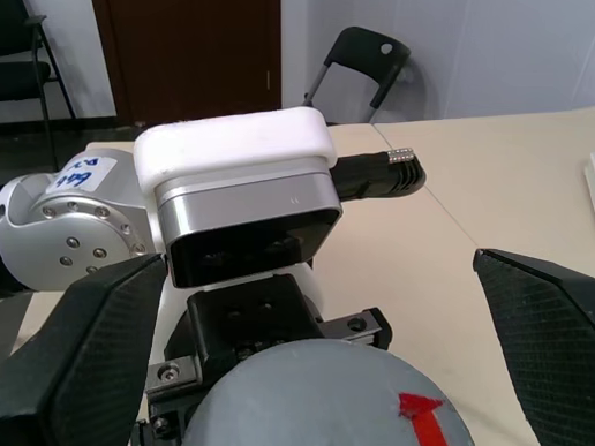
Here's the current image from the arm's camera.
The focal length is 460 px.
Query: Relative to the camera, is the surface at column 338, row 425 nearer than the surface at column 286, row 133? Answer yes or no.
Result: yes
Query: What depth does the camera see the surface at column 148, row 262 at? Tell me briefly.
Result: I'd estimate 8.9 centimeters.
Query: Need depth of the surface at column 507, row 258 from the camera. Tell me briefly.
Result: The surface at column 507, row 258 sits about 9.1 centimeters away.
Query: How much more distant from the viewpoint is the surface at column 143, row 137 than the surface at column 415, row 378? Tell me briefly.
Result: Looks like 2.2 centimeters.
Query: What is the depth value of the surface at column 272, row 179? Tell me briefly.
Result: Maybe 10.3 centimeters.
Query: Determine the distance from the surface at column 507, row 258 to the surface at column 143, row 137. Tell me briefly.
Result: That's roughly 8.2 centimeters.
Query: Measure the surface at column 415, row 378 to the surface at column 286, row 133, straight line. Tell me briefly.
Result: That's roughly 6.0 centimeters.
